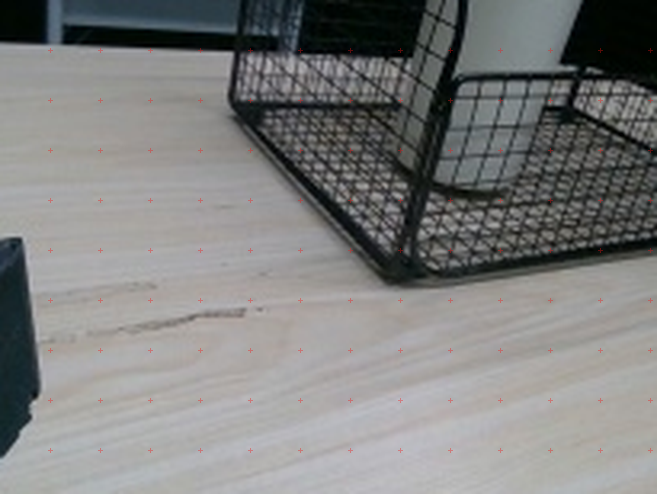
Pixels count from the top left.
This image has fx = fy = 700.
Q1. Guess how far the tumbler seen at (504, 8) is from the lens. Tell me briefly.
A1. Roughly 361 millimetres from the viewpoint.

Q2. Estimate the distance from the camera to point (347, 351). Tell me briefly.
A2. Close to 276 millimetres.

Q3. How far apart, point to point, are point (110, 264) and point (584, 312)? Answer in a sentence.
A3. I get 219 millimetres.

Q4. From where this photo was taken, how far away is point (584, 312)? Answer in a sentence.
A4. Point (584, 312) sits about 334 millimetres away.

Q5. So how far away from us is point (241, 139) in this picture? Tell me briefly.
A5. Depth: 443 millimetres.

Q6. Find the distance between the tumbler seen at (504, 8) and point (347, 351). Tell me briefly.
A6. Somewhere around 205 millimetres.

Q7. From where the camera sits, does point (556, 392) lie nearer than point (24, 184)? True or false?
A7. true

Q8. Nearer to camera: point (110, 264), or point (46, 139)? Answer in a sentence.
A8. The nearer one is point (110, 264).

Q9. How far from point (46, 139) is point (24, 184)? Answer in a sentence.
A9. It comes to 60 millimetres.

